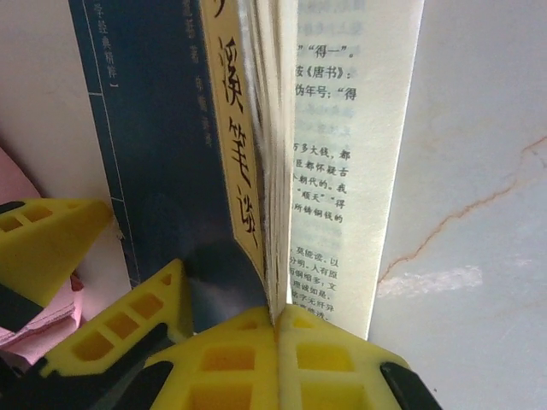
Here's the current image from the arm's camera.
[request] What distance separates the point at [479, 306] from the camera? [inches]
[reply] 4.4 inches
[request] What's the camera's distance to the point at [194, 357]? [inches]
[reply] 2.7 inches
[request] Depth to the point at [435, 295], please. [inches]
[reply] 4.6 inches
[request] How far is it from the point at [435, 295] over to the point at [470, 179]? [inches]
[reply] 1.7 inches
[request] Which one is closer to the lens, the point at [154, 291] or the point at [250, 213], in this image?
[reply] the point at [250, 213]
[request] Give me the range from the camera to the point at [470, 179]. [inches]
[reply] 3.8 inches
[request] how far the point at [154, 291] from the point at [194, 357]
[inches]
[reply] 3.0 inches
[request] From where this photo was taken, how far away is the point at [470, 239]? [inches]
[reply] 4.1 inches
